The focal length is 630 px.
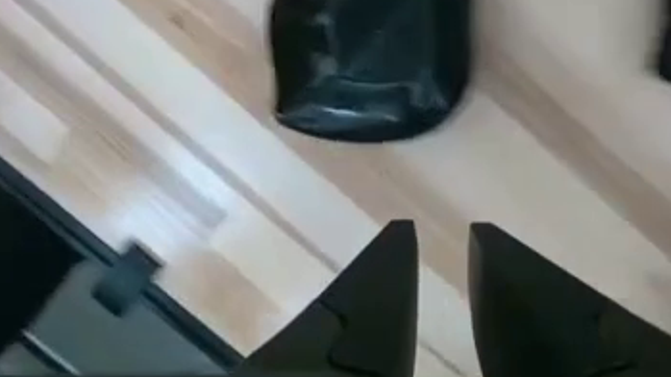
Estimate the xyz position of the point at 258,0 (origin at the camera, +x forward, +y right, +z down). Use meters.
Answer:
(0.289, -0.035, -0.086)

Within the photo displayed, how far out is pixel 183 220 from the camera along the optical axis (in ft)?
1.189

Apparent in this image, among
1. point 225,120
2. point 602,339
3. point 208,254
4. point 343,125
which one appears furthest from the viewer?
point 208,254

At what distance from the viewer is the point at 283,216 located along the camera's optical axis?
1.113 feet

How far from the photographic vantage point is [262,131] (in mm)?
319

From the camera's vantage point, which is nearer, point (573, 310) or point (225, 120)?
point (573, 310)

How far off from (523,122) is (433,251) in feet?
0.271

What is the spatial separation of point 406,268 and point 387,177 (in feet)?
0.729

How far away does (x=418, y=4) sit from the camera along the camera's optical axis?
0.250 metres

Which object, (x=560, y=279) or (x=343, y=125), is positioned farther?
(x=343, y=125)

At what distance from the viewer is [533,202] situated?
0.952 feet

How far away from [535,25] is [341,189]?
124 millimetres

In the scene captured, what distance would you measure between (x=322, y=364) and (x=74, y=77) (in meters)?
0.320

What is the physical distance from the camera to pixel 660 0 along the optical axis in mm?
234

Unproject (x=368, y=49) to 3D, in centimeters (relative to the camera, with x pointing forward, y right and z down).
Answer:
(25.6, 1.4, -5.7)

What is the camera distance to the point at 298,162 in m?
0.321

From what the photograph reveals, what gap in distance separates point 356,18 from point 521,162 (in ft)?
0.328

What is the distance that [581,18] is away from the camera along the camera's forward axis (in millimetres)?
247

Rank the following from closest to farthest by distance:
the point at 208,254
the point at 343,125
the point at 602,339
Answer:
the point at 602,339
the point at 343,125
the point at 208,254

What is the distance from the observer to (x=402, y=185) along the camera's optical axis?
30.8 cm

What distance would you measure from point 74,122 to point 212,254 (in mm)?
105

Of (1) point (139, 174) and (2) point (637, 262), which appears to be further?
(1) point (139, 174)

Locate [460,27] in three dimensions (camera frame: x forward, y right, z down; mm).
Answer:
(256, 52, -67)
